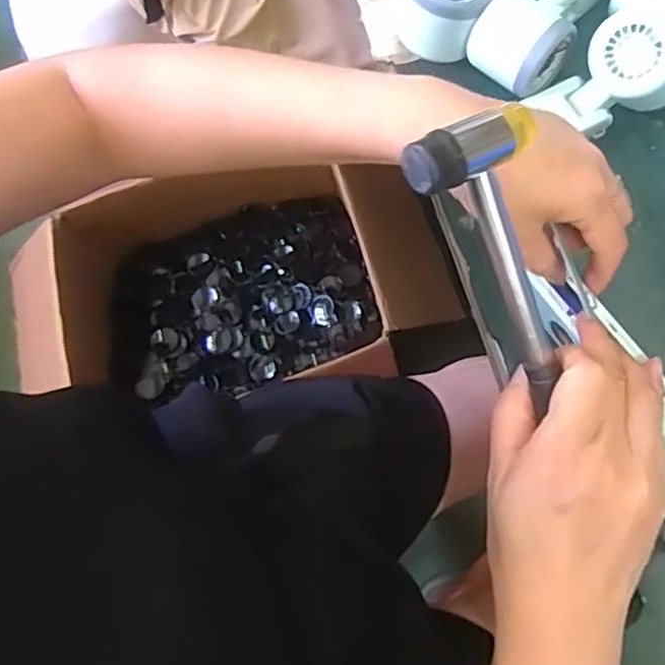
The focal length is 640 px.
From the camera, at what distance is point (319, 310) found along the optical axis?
101.2 centimetres

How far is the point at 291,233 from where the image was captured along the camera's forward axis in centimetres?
107.8

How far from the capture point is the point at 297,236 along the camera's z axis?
1.079 metres

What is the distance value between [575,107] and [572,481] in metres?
0.243

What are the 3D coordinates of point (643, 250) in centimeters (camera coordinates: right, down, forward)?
(19.4, -5.1, 37.3)

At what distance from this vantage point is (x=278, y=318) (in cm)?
100.9

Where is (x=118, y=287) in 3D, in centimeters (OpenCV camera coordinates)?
(-33.0, -8.8, 108.7)

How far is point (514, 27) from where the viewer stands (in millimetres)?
391

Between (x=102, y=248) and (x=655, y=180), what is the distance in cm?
90.1

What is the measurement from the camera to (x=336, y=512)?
481mm

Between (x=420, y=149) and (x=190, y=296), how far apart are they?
2.713 feet

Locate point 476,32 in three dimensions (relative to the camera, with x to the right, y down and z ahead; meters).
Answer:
(0.097, -0.203, 0.389)

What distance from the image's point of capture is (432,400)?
59.3 centimetres

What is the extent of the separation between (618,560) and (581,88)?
0.901 feet

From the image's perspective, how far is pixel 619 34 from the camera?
34.7 centimetres

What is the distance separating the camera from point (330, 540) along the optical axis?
0.470 m

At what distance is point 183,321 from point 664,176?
0.778 metres
